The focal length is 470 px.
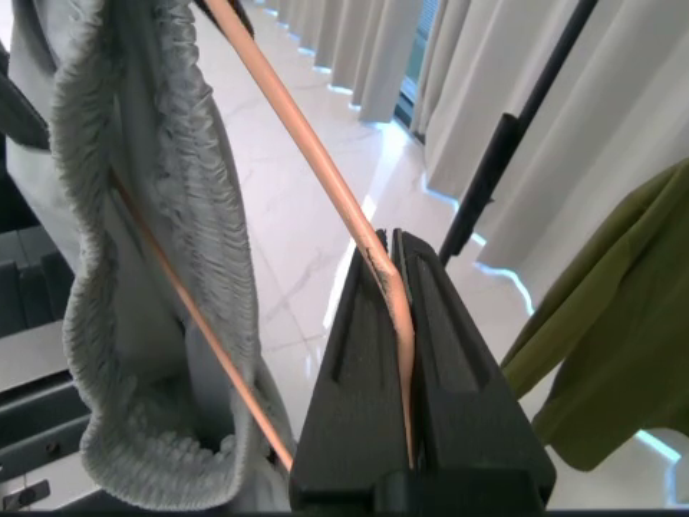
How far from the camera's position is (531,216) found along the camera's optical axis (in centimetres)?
145.1

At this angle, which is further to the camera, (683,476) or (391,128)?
(391,128)

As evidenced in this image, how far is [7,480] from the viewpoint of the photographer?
1.098 feet

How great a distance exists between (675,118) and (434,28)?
962mm

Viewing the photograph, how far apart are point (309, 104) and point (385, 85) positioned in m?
0.368

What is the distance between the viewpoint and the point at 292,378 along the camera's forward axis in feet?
3.829

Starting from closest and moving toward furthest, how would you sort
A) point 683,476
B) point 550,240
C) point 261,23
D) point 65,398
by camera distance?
1. point 65,398
2. point 683,476
3. point 550,240
4. point 261,23

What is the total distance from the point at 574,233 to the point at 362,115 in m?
1.123

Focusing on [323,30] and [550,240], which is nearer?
[550,240]

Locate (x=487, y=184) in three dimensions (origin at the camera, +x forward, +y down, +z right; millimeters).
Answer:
(800, -129, 250)

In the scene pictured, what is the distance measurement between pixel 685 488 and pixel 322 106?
6.231 ft

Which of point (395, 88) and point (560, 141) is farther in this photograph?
point (395, 88)

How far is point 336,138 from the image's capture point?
1.985 m

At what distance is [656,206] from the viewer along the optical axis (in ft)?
1.478

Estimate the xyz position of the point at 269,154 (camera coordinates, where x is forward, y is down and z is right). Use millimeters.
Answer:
(1805, -406, -292)

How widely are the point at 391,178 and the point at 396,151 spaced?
205 mm

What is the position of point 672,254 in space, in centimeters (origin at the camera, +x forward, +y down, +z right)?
(49.0, -0.4, 35.8)

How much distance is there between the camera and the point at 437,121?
5.982ft

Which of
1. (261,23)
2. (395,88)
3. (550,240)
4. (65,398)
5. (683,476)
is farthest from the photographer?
(261,23)

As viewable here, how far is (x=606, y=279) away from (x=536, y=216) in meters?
1.006

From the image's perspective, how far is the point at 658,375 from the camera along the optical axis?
0.567 meters

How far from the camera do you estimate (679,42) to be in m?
1.015

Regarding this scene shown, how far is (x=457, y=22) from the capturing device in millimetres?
1638
